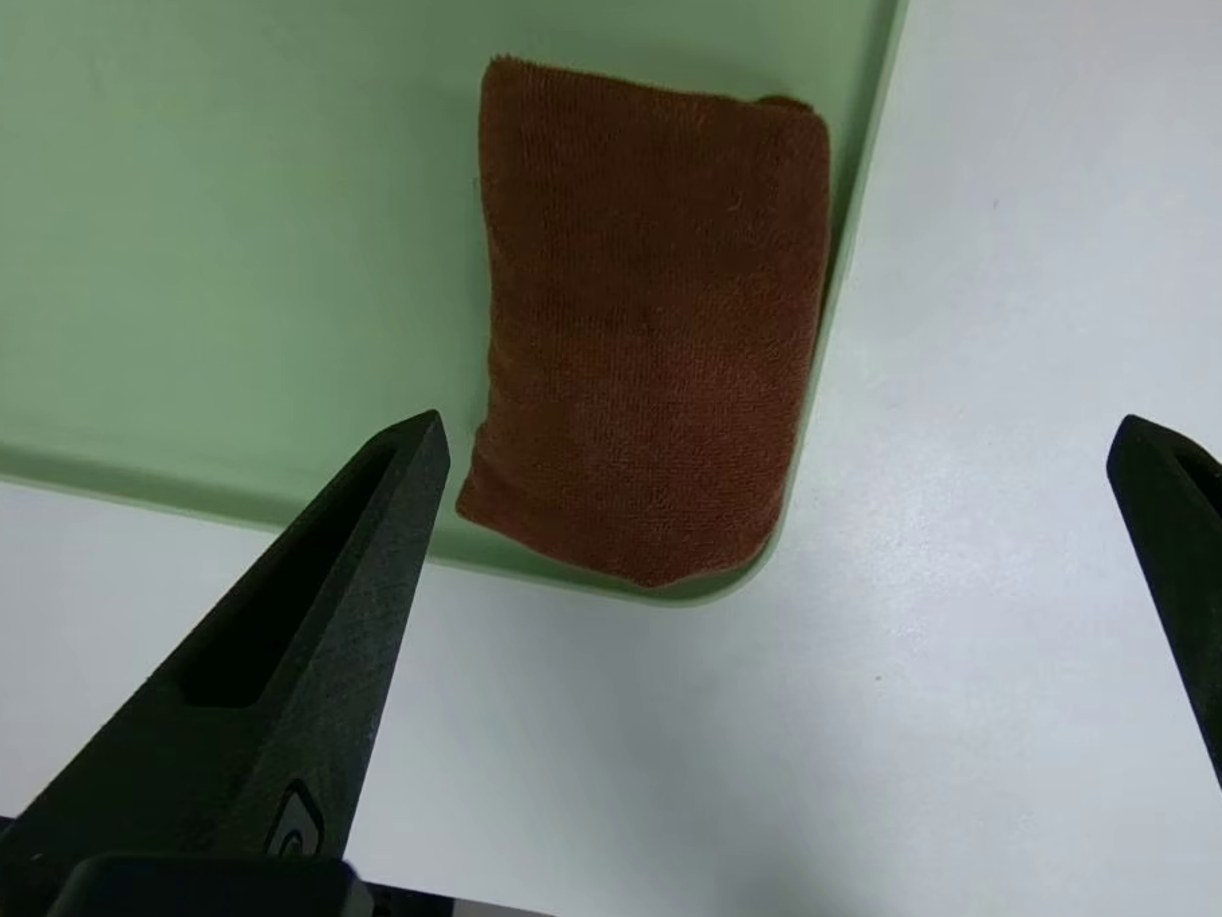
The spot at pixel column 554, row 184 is 6 cm above the table.
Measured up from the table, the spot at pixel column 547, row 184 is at 6 cm.
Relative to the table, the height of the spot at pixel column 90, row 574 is 0 cm.
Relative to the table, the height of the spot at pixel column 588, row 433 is 6 cm.
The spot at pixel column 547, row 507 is 6 cm above the table.
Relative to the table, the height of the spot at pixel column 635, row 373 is 6 cm.
